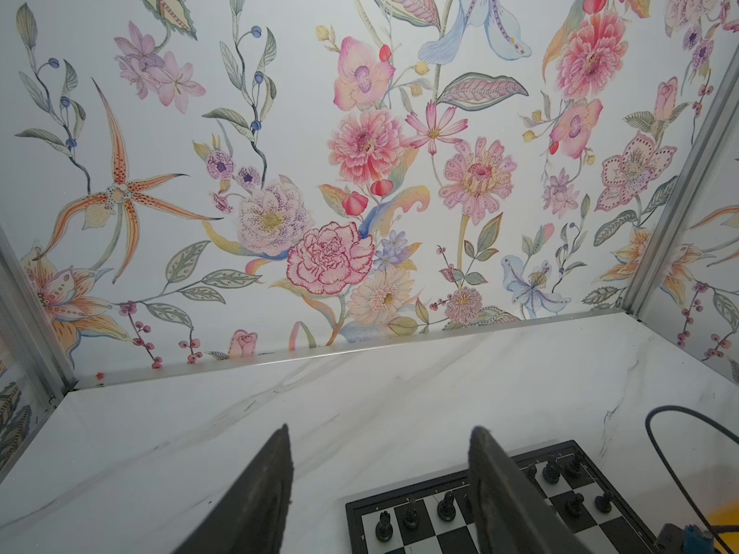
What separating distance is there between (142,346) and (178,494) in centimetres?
26.6

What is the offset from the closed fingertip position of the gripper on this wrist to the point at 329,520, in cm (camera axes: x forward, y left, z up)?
(26.2, 4.7, -20.6)

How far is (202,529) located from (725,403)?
31.01 inches

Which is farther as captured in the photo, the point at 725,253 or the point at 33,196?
the point at 725,253

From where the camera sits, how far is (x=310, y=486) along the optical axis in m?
0.388

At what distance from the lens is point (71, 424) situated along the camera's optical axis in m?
0.454

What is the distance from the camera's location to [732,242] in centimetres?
58.7

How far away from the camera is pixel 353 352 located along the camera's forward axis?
590 mm

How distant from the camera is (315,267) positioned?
1.848ft

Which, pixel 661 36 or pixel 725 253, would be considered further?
pixel 725 253

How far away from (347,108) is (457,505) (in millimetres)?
508

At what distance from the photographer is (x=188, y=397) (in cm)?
49.6

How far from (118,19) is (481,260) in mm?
644

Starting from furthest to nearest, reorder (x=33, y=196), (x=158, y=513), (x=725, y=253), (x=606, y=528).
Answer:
(x=725, y=253)
(x=33, y=196)
(x=158, y=513)
(x=606, y=528)

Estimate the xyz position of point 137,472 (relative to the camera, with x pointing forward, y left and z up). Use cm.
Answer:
(40.0, 28.4, -22.4)

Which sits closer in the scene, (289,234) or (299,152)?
(299,152)

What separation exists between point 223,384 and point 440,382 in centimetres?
35.8

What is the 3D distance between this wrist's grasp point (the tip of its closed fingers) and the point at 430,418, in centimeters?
41.6

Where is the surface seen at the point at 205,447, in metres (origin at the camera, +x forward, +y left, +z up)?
(0.429, 0.217, -0.211)

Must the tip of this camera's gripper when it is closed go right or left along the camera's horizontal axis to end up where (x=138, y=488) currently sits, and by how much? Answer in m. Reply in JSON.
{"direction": "left", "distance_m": 0.273}

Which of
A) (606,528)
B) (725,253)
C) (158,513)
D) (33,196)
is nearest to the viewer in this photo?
(606,528)

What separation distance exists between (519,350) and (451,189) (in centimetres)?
32.2

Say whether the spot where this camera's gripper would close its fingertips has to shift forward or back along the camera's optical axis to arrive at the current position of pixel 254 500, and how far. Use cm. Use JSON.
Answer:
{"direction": "back", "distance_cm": 2.5}

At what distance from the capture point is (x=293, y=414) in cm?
47.3

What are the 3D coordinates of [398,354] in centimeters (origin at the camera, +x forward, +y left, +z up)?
(58.9, -5.7, -13.5)

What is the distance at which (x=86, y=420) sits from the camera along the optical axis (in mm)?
460

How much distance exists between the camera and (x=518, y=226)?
630 mm
